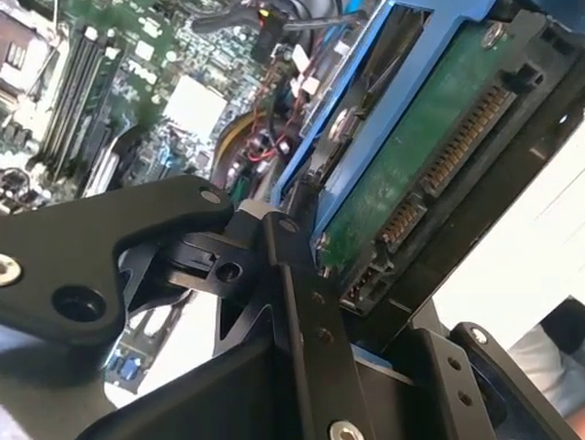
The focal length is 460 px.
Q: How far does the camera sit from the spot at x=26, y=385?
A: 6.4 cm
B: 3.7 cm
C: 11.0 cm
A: A
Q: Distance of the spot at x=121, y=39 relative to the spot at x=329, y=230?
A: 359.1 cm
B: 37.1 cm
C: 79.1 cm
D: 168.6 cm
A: B
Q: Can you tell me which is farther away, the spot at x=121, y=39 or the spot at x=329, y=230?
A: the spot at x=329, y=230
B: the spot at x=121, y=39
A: B
